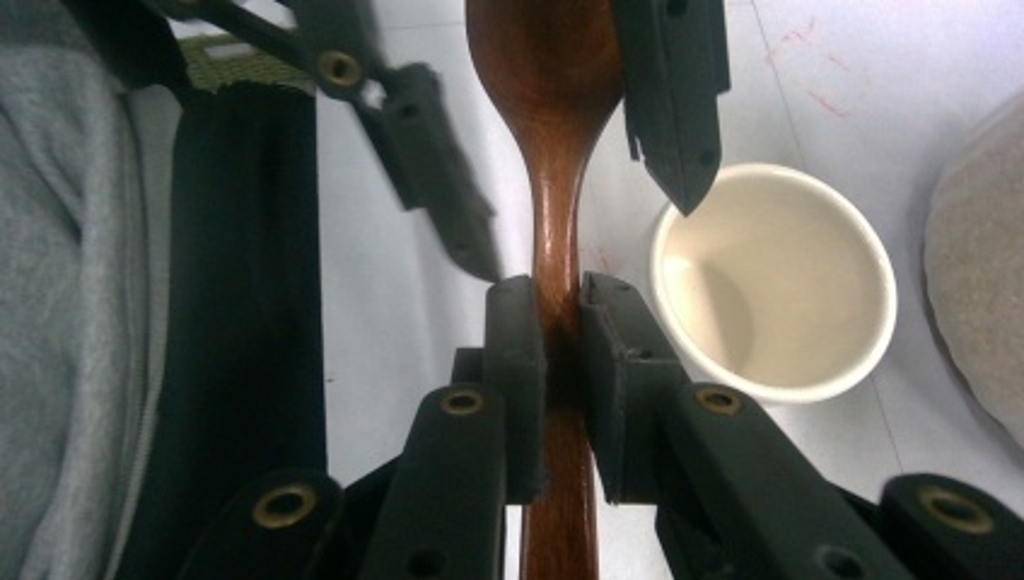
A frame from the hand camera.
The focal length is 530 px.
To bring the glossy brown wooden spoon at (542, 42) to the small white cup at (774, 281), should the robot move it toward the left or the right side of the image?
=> right
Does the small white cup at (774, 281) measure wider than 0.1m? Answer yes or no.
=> no
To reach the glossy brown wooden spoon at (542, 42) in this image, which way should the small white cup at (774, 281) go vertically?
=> up
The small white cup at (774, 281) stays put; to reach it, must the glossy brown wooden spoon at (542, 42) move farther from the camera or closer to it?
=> farther
